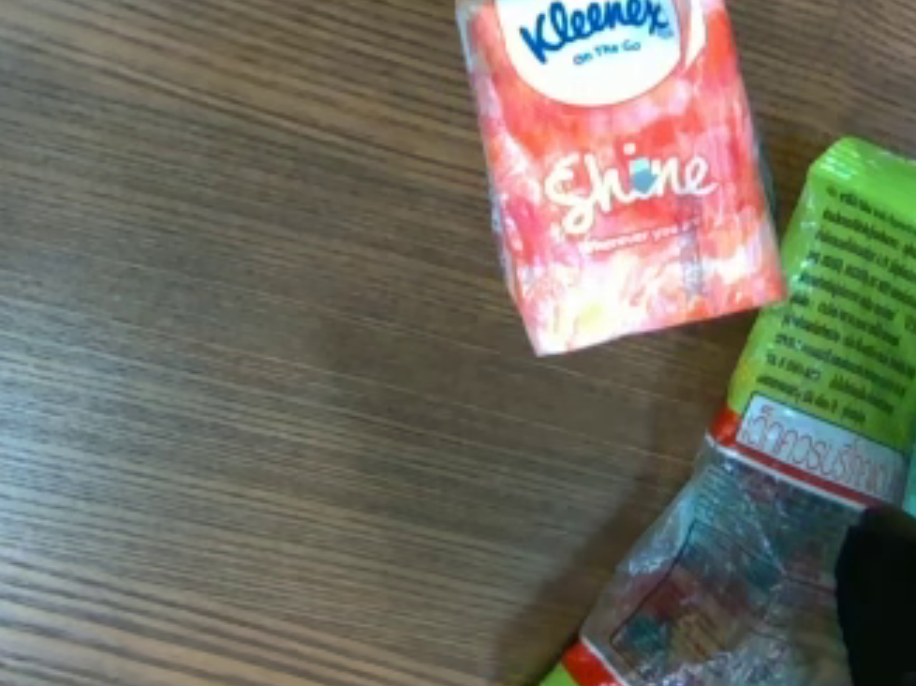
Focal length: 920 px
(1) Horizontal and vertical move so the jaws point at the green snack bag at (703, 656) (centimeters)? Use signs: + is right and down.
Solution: (7.5, 11.2)
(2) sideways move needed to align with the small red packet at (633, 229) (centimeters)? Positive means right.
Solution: 4.8
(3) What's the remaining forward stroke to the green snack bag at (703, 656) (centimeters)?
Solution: 7.8
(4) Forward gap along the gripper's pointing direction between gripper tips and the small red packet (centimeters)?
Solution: 9.2
